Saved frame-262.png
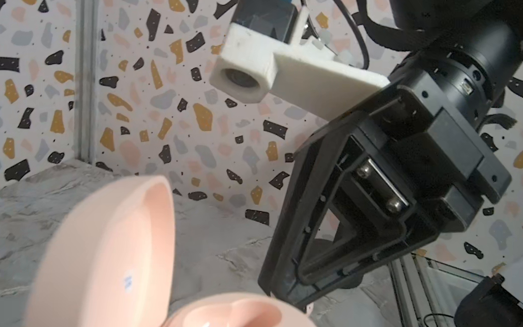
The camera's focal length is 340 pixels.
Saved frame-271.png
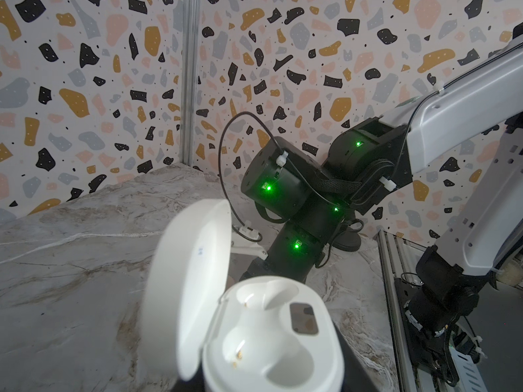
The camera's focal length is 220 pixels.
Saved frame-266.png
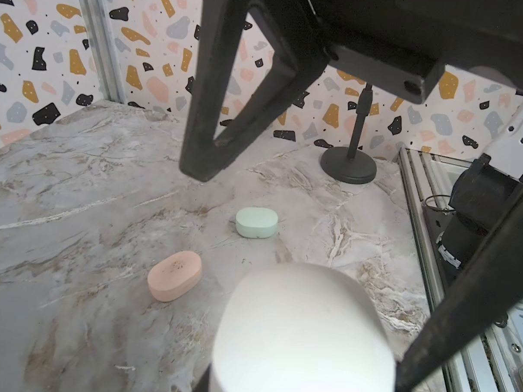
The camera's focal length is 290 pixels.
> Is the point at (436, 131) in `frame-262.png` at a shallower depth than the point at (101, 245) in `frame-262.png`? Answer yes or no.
no
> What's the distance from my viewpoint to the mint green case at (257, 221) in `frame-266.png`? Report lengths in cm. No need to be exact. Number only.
41
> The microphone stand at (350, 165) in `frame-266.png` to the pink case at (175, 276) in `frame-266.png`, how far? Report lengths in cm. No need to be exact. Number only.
38
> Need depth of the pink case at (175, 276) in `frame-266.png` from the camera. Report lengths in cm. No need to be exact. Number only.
34
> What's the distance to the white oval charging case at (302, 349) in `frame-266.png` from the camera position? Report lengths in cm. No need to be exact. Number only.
6
